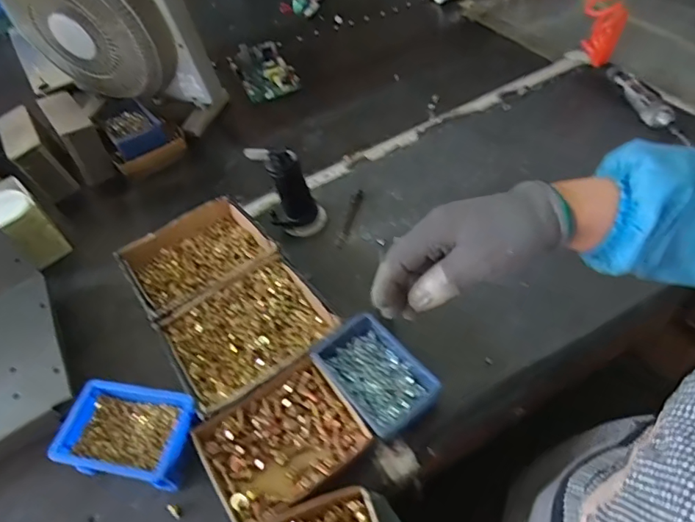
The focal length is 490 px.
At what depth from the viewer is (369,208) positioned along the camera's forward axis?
33.86 inches

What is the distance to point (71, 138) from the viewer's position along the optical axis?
938 mm

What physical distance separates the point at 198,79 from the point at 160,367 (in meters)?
0.654

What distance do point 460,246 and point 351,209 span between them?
497 mm

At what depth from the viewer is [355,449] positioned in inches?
21.95

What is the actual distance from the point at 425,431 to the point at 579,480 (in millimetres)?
202

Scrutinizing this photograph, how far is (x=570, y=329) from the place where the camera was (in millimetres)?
646

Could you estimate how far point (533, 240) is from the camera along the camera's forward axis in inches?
14.16

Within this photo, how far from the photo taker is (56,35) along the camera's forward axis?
1000 mm

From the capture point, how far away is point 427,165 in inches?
36.25

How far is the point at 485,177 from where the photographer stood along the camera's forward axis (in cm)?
88.9

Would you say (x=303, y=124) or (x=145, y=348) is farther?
(x=303, y=124)

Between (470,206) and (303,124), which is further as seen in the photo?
(303,124)

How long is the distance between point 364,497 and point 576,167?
72.1cm

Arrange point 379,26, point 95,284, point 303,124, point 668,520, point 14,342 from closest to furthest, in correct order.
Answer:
point 668,520 → point 14,342 → point 95,284 → point 303,124 → point 379,26

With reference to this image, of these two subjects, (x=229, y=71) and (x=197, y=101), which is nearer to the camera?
(x=197, y=101)

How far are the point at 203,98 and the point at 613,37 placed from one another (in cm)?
88.4

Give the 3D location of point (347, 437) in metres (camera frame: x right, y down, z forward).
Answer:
(0.000, 0.206, 0.571)

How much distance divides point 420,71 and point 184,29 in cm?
68.6

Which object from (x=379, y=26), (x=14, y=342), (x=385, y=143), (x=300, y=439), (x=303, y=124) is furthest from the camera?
(x=379, y=26)

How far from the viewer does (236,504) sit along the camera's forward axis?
20.82 inches

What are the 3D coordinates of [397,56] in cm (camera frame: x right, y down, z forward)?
(14.5, -59.9, 143.1)

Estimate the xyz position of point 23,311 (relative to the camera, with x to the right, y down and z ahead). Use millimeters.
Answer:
(-484, 75, 731)
